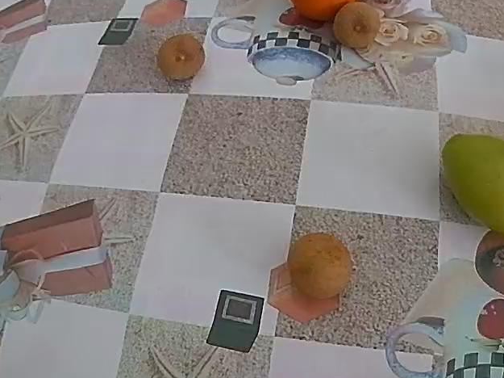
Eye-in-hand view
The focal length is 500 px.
If you stood facing the lens, would the green fruit near x=497, y=179 be on your right compared to the brown fruit near x=318, y=262?

No

Which is safer from a crop that removes the top part of the photo, the brown fruit near x=318, y=262 or the green fruit near x=497, y=179?

The brown fruit

Passing an item from the spot of the brown fruit near x=318, y=262 to the spot of the green fruit near x=497, y=179, which image direction does it move: left or right?

Right

